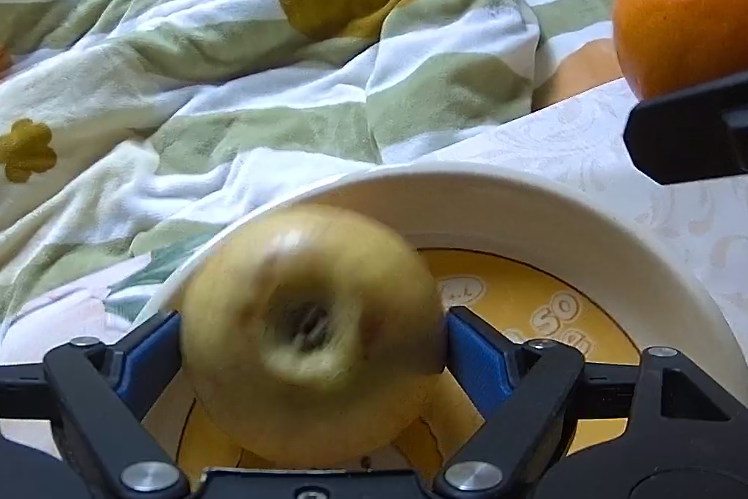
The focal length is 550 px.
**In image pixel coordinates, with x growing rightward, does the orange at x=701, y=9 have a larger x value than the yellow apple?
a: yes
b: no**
a

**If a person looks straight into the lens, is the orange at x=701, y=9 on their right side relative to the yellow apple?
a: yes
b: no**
b

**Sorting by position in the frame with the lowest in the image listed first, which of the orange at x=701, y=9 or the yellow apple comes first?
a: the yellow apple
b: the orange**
a

